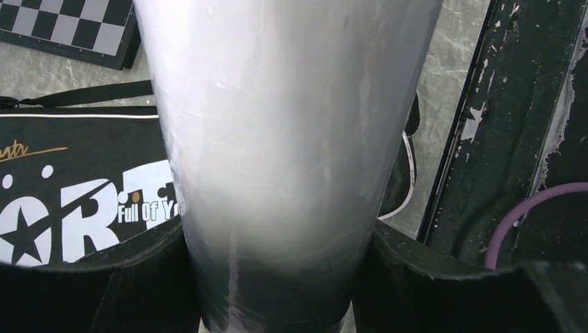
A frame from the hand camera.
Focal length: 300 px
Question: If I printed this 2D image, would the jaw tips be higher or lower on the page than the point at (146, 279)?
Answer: Higher

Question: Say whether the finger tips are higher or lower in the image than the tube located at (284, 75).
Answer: Lower

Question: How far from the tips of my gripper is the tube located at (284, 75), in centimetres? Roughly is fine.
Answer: Around 10 centimetres

